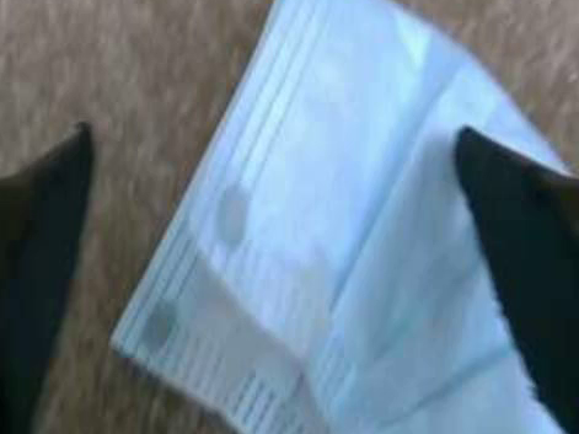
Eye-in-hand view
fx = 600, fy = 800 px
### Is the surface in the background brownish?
Yes, the background surface is brownish.

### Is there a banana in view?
No, there isn't.

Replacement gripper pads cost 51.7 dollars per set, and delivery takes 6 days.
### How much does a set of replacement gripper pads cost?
51.7 dollars

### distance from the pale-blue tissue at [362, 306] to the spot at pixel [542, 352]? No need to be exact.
4 centimeters

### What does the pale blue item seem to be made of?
It seems to be made of a thin, soft, fabric-like material.

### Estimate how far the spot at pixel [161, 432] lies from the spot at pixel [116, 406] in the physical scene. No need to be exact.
1 centimeter

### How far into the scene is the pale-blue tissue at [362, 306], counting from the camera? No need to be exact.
14 centimeters

